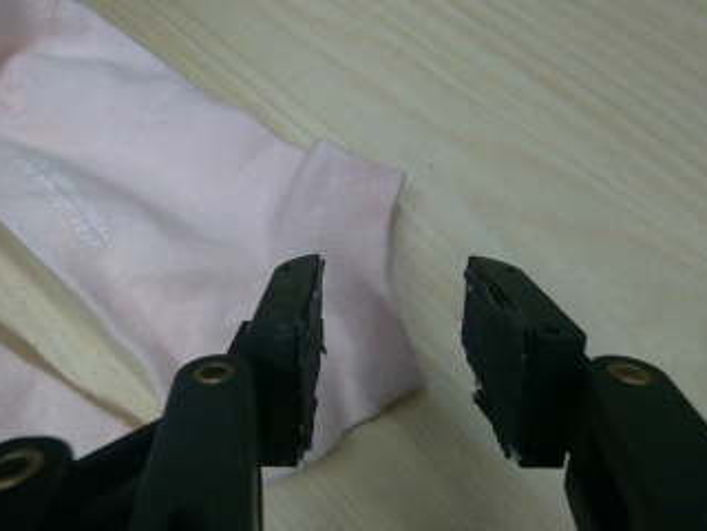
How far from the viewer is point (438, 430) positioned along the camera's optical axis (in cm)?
12.9

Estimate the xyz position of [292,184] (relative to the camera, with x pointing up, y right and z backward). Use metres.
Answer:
(0.025, -0.019, -0.148)

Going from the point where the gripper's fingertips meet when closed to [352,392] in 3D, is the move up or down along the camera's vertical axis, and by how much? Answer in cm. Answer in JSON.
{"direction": "down", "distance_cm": 2.9}

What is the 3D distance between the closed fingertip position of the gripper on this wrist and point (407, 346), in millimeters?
29

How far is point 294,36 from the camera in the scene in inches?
6.66

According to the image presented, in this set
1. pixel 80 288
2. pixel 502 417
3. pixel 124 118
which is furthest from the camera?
pixel 124 118

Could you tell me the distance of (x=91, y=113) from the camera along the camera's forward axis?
161 millimetres

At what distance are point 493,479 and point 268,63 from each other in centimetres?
14.8

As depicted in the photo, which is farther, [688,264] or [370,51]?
[370,51]

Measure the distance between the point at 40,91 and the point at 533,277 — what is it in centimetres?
17.4

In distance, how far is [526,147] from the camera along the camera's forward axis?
155mm

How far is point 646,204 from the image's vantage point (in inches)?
5.83

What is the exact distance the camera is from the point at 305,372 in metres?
0.07

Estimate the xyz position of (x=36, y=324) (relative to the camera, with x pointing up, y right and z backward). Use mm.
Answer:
(-17, -93, -140)

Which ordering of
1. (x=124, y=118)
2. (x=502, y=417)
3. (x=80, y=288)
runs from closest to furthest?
(x=502, y=417) → (x=80, y=288) → (x=124, y=118)

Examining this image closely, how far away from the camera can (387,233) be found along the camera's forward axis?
0.14m

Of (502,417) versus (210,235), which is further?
(210,235)

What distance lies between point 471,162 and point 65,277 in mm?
127

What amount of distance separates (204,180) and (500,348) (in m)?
0.11

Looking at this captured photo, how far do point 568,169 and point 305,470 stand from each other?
4.72 inches

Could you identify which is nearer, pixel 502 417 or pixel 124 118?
pixel 502 417

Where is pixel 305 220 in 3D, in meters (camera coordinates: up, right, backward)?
(0.013, -0.014, -0.139)

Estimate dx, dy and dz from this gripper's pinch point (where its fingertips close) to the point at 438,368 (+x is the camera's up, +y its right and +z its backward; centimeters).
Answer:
(-2.2, 1.5, -2.2)

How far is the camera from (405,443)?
0.13m

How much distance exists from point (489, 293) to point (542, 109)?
100mm

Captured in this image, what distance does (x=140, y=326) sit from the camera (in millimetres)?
135

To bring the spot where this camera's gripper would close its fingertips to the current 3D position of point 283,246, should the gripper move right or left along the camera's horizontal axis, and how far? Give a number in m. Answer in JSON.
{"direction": "left", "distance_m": 0.028}
